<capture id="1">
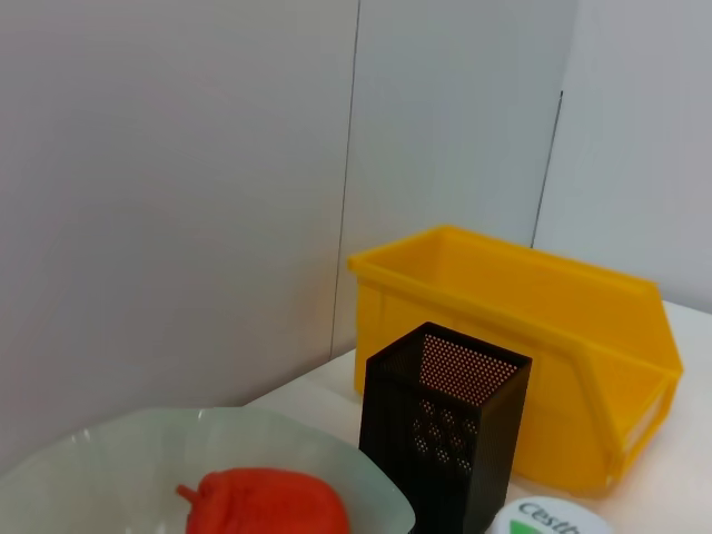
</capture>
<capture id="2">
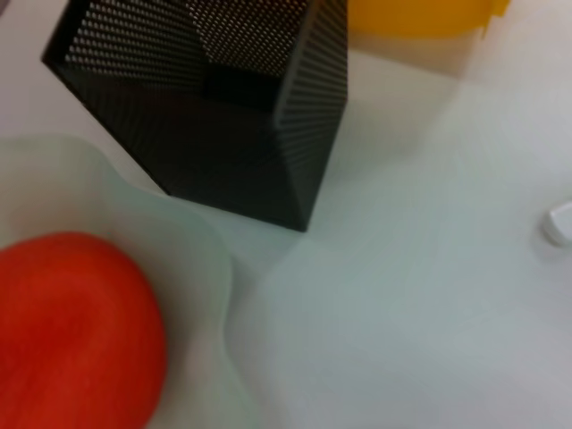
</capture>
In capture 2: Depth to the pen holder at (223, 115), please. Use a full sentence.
The image puts the pen holder at (223, 115) at a depth of 15.1 cm.
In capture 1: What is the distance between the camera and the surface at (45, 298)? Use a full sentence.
The z-distance from the camera to the surface at (45, 298) is 37.7 cm.
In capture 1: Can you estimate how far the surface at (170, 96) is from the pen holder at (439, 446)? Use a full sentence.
The actual distance between the pen holder at (439, 446) and the surface at (170, 96) is close to 25.2 cm.
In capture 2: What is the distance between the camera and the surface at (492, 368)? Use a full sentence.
From the lens, the surface at (492, 368) is about 22.0 cm away.
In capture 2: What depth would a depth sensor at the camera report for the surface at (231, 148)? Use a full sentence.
From where the picture was taken, the surface at (231, 148) is about 17.4 cm away.
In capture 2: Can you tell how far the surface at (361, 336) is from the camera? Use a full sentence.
The surface at (361, 336) lies at roughly 23.1 cm from the camera.
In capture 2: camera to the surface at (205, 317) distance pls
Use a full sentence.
The image puts the surface at (205, 317) at a depth of 19.8 cm.
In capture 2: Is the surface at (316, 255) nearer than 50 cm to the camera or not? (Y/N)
Y
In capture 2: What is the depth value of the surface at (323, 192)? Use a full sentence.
Relative to the camera, the surface at (323, 192) sits at a depth of 25.4 cm.
